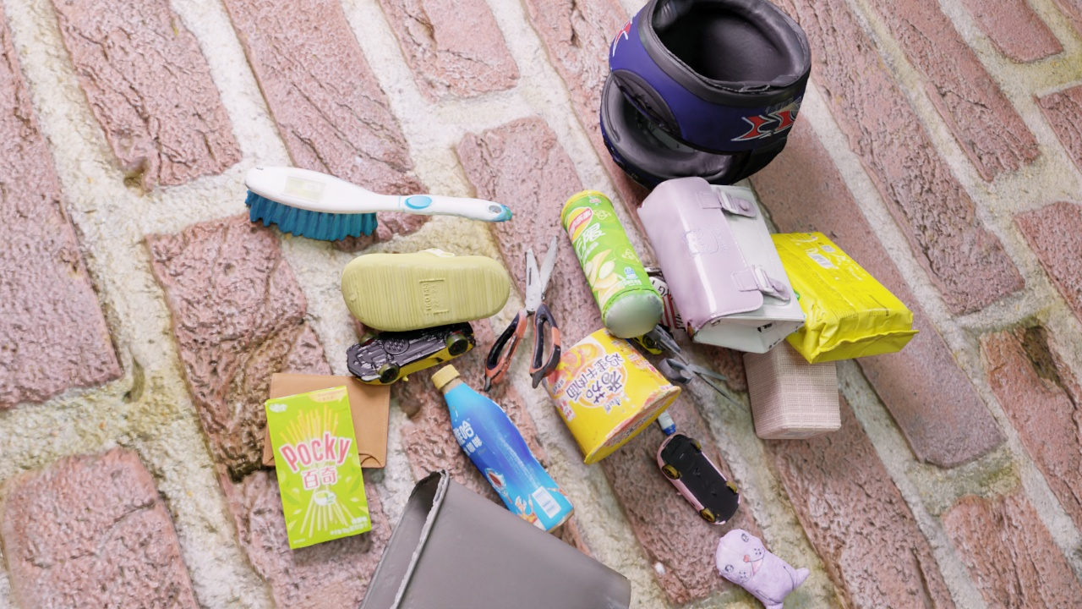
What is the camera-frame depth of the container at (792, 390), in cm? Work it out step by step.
Opposite edges: (748, 390), (838, 390)
Physical size across the view ≈ 11.3 cm
Size in the image = 838 − 748 = 90 px
Focal length ≈ 780 px
Depth = focal length × physical size / size in the image = 780 × 11.3 / 90 = 97.9 cm
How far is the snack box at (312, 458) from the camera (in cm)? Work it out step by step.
Opposite edges: (304, 392), (331, 540)
Physical size across the view ≈ 15.8 cm
Size in the image = √((331 − 304)² + (540 − 392)²) = 150 px
Depth = focal length × physical size / size in the image = 780 × 15.8 / 150 = 82.2 cm
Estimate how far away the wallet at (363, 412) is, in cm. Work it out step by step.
Opposite edges: (265, 435), (387, 435)
Physical size across the view ≈ 13.6 cm
Size in the image = 387 − 265 = 122 px
Depth = focal length × physical size / size in the image = 780 × 13.6 / 122 = 87.0 cm
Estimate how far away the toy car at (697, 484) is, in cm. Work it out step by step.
Opposite edges: (664, 441), (732, 516)
Physical size across the view ≈ 12.3 cm
Size in the image = √((732 − 664)² + (516 − 441)²) = 101 px
Depth = focal length × physical size / size in the image = 780 × 12.3 / 101 = 95.0 cm
